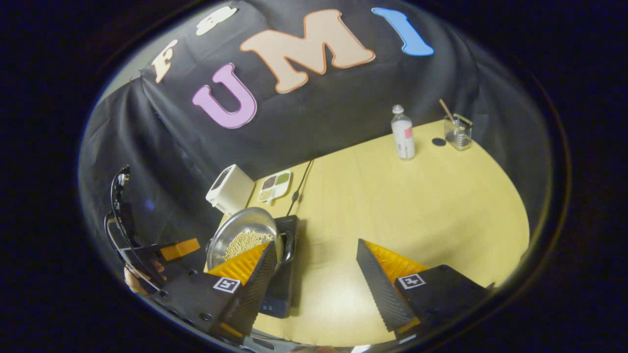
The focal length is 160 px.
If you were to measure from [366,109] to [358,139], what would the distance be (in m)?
0.15

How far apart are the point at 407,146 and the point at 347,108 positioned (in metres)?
0.26

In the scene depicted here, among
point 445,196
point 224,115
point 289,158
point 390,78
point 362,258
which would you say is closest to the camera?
point 362,258

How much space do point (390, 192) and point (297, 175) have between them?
39.1 centimetres

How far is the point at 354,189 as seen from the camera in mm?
461

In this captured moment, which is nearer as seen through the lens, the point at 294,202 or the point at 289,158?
the point at 294,202

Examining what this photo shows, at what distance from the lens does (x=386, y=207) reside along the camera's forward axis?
1.201ft

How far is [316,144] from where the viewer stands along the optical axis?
0.63 metres

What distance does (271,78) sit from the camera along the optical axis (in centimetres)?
41.4

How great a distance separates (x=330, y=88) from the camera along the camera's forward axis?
45.2 cm

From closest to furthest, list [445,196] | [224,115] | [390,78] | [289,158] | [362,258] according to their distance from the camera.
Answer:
[362,258]
[445,196]
[390,78]
[224,115]
[289,158]

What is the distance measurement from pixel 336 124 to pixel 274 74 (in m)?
0.31

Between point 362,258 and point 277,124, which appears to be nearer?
point 362,258

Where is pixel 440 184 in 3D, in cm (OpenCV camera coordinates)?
(33.2, 1.2, 32.3)

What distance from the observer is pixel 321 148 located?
0.64 metres

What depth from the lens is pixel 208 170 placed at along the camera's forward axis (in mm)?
641

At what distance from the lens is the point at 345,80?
0.43 m

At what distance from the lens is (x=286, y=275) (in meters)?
0.29

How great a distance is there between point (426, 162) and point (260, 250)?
496 millimetres

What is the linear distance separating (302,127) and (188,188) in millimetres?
694

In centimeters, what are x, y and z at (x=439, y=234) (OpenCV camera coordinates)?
(26.7, 13.0, 24.3)

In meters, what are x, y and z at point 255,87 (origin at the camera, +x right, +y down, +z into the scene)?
(-0.204, -0.364, 0.430)
